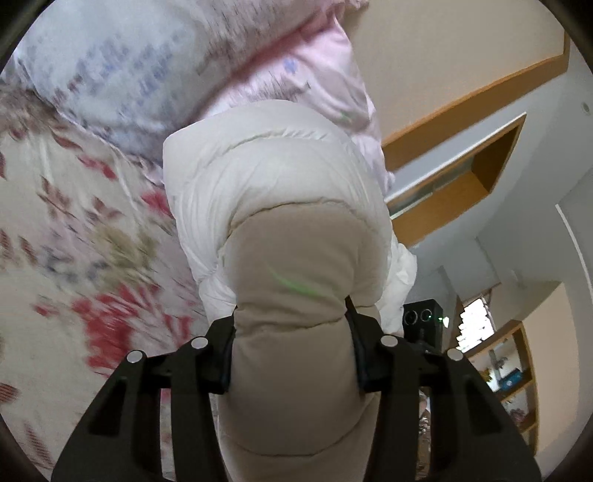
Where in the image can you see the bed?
(74, 230)

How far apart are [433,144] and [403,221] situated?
43.89 inches

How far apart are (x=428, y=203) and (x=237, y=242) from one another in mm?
1867

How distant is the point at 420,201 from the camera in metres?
1.617

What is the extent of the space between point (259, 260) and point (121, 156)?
220mm

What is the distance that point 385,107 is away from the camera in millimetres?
477

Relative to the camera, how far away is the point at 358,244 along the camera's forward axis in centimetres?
11.6

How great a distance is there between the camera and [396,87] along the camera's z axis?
1.387 ft

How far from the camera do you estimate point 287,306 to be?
9.0cm

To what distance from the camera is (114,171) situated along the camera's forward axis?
168mm

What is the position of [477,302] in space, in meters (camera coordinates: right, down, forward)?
(3.077, 1.027, 2.826)

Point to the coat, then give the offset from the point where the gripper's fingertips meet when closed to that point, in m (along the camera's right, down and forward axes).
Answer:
(282, 193), offset (-0.006, -0.058, -0.024)

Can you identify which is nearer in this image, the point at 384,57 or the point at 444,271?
the point at 384,57

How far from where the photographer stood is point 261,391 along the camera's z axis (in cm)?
7.3

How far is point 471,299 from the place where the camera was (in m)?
2.875

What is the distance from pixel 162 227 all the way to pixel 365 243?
0.194 m

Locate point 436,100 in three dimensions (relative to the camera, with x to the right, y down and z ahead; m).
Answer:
(0.414, -0.413, 0.474)

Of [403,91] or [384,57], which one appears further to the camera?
[403,91]

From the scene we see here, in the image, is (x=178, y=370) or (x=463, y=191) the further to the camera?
(x=463, y=191)
